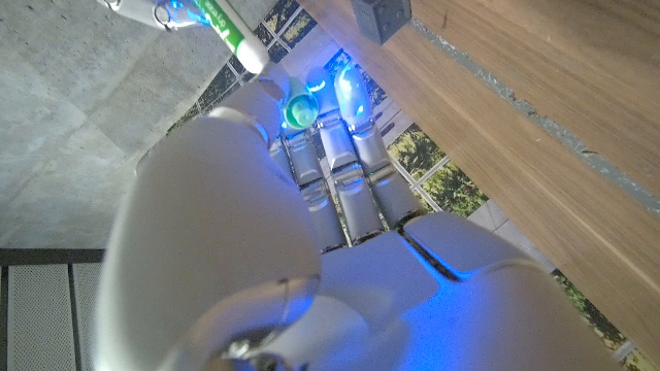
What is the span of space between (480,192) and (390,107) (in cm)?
27.7

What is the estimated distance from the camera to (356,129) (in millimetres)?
124

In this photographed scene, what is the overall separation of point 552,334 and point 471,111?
1.195 ft

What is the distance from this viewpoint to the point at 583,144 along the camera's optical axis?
0.223 m

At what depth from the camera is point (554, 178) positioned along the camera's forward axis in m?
0.282

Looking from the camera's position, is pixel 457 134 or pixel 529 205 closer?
pixel 529 205

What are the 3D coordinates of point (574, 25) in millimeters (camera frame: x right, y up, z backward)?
(184, 112, -171)

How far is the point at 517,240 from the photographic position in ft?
1.443

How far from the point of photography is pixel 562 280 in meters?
0.409

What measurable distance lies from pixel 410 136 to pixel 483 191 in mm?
189

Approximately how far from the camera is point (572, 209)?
287mm

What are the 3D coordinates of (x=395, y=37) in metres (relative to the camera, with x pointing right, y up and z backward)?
(0.121, 0.241, -0.395)

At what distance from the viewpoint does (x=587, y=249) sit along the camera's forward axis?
31.2cm

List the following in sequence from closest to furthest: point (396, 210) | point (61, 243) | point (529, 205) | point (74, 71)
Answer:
point (396, 210)
point (529, 205)
point (74, 71)
point (61, 243)

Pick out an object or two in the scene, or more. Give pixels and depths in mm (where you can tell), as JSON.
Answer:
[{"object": "marker", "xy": [232, 37]}, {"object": "small green cap", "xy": [300, 108], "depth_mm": 126}]

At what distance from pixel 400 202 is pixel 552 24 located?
203 millimetres

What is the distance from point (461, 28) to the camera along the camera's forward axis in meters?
0.260

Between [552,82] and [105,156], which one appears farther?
[105,156]
